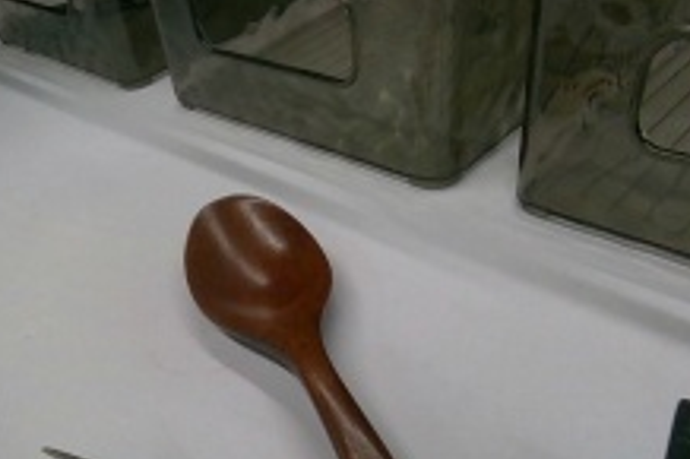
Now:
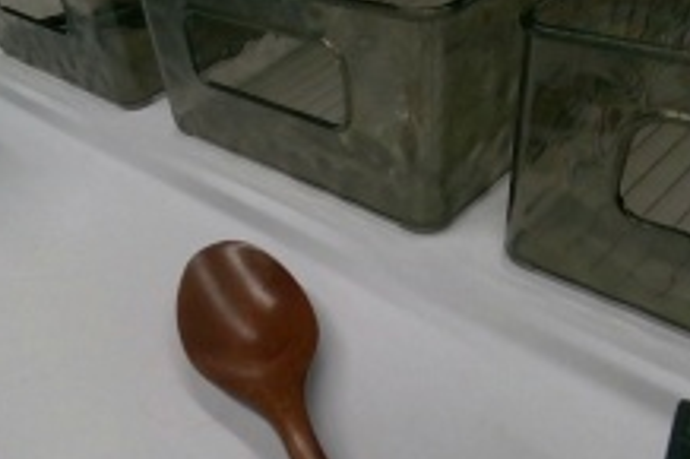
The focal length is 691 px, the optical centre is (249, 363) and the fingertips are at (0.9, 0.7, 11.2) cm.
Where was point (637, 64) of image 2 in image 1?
out of view
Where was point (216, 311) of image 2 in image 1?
[226, 260]
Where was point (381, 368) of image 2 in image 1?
[397, 311]
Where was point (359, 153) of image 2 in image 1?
[367, 110]
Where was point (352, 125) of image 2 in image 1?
[360, 78]
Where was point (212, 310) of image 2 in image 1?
[222, 259]
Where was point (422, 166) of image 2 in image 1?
[432, 119]
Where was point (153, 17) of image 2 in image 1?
out of view
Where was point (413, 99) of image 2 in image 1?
[422, 45]
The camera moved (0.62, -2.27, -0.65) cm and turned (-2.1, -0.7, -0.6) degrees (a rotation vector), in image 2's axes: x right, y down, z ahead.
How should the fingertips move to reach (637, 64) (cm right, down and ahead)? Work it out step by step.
Same point in image 1: out of view, so can't triangulate
Estimated depth ≈ 15.8 cm
Right of the camera = (x - centre x) × depth / focal length = (637 - 249) × 15.8 / 691 = 8.9 cm
Down from the camera = (y - centre y) × depth / focal length = (64 - 363) × 15.8 / 691 = -6.8 cm
From the fingertips = (right, down, depth) - fingertips = (8.9, -6.8, 15.8) - (0.9, 0.7, 11.2) = (8.0, -7.5, 4.6) cm
Between the fingers? no
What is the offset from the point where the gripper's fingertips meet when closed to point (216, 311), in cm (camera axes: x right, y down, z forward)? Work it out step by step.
Same point in image 1: (226, 260)
Lens distortion: small
Without the rotation = (226, 260) rotated by (2.1, 0.7, 0.6) degrees = (236, 234)
Parallax in y = 234 - 311 = -77 px
Pixels from centre = 234 - 363 = -129 px
Depth = (focal length × move down - pixels from centre × move ahead) / parallax = (691 × (-2.27) - (-129) × (-0.65)) / (-77) = (-1568.57 - 83.85) / (-77) = -1652.42 / (-77) = 21.5 cm
Right of the camera = (x - centre x) × depth / focal length = (216 - 249) × 21.5 / 691 = -1.0 cm
Down from the camera = (y - centre y) × depth / focal length = (311 - 363) × 21.5 / 691 = -1.6 cm
From the fingertips = (right, down, depth) - fingertips = (-1.0, -1.6, 21.5) - (0.9, 0.7, 11.2) = (-1.9, -2.3, 10.3) cm
Between the fingers? no
